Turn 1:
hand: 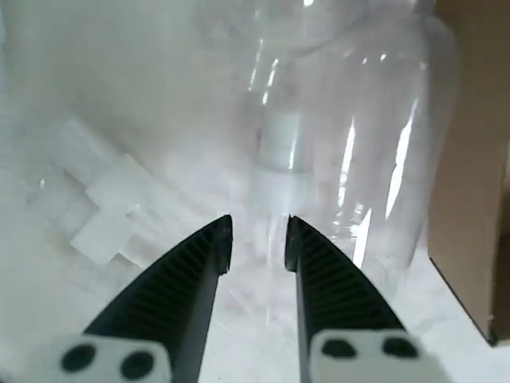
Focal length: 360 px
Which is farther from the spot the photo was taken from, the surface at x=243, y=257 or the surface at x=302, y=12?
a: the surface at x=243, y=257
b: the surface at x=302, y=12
a
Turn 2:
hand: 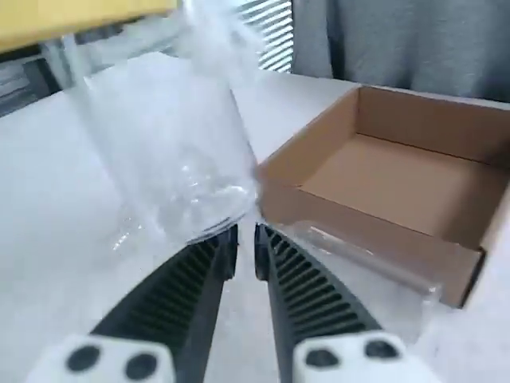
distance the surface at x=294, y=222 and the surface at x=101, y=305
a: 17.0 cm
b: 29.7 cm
a
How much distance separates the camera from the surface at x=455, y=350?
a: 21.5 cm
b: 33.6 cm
a
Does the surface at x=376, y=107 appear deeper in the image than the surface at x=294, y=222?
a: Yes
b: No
a
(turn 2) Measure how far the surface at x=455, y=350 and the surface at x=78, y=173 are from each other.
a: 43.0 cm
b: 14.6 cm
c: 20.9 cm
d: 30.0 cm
a
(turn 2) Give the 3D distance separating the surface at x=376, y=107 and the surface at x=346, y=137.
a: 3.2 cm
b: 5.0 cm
b
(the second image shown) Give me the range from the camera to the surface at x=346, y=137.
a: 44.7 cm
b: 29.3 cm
a
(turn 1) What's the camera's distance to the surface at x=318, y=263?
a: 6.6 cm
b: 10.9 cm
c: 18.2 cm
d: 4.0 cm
b
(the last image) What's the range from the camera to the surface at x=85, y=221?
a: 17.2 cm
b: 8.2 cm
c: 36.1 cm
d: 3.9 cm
c
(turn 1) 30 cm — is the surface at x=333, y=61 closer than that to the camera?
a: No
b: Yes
b
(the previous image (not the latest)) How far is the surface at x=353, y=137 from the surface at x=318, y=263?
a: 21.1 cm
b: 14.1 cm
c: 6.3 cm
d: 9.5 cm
c
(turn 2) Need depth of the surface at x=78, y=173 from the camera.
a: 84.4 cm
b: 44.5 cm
b
